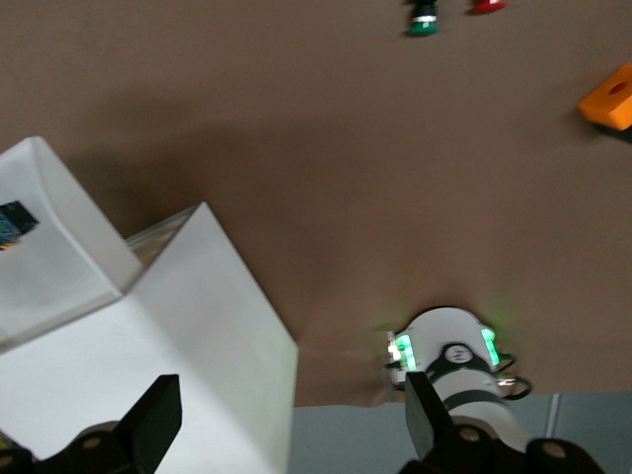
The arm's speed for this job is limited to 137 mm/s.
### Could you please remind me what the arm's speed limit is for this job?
137 mm/s

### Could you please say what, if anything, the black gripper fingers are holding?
The gripper fingers are apart and are not holding anything.

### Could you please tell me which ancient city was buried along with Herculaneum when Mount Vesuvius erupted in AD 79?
Pompeii

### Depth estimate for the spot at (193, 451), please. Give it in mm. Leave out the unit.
496

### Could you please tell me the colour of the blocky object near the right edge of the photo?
The blocky object near the right edge is mainly orange.

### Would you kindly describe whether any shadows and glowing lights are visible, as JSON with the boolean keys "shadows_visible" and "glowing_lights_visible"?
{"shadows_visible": true, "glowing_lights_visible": true}

